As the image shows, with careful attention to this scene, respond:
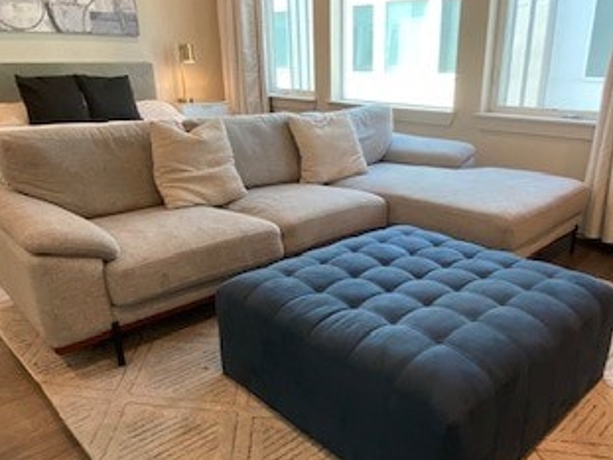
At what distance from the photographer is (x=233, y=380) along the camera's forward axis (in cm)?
186

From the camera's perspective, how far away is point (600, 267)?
9.08 ft

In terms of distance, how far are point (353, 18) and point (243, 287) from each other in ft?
11.5

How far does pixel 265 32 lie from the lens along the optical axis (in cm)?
517

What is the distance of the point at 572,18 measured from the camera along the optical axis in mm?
3192

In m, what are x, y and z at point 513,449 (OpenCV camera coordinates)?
(0.55, 0.58, 1.33)

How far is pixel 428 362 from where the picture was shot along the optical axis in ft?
3.95

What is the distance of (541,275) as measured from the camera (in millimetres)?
1639

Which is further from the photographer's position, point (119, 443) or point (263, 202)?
point (263, 202)

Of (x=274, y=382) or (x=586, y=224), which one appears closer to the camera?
(x=274, y=382)

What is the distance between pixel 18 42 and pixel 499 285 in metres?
4.33

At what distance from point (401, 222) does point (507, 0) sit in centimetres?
172

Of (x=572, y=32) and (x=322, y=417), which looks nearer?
(x=322, y=417)

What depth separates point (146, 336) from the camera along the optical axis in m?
2.24

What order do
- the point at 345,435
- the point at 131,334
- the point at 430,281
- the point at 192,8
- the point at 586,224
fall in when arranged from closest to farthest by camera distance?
the point at 345,435 → the point at 430,281 → the point at 131,334 → the point at 586,224 → the point at 192,8

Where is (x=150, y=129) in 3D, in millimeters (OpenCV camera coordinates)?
(-712, -465, 2599)

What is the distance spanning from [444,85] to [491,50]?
54 centimetres

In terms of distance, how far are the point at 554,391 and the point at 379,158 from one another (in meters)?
2.27

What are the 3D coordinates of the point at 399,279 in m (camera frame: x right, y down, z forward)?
(0.30, 0.16, 1.66)

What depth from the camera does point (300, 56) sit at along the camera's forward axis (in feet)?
16.6

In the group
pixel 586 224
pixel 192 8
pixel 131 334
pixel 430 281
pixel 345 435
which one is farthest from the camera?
pixel 192 8

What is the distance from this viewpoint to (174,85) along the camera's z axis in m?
5.34

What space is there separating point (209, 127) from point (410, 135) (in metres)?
1.83
